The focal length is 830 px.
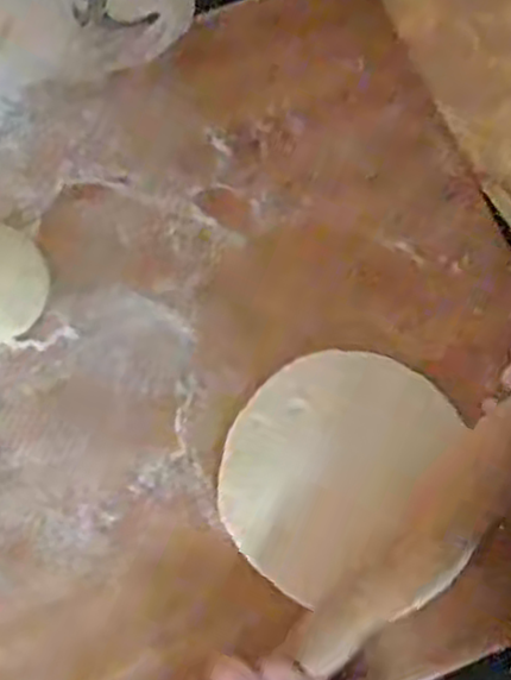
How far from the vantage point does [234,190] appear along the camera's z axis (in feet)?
1.57

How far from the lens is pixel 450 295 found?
0.46 metres

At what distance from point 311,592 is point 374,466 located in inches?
2.77

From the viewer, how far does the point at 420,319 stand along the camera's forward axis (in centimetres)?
45.7

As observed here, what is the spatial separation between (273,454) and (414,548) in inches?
3.36

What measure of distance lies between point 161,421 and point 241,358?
0.179 feet

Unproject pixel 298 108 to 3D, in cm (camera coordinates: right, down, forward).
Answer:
(2.6, -13.8, 48.5)

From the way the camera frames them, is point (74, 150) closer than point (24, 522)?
No

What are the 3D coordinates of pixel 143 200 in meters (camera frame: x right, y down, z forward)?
(-0.064, -0.082, 0.482)

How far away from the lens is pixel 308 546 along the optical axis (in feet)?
1.41

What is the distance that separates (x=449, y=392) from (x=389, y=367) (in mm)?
35

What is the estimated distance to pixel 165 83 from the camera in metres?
0.49

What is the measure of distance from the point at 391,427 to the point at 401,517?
4.6 centimetres

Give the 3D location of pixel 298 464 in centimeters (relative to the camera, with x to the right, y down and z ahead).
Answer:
(2.3, 6.4, 44.0)

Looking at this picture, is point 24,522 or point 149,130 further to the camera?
point 149,130

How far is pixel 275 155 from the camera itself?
0.48m

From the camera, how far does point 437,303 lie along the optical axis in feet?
1.50

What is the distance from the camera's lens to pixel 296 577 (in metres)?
0.43

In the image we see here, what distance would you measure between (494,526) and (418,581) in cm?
4.8

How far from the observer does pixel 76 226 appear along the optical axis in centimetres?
48.0
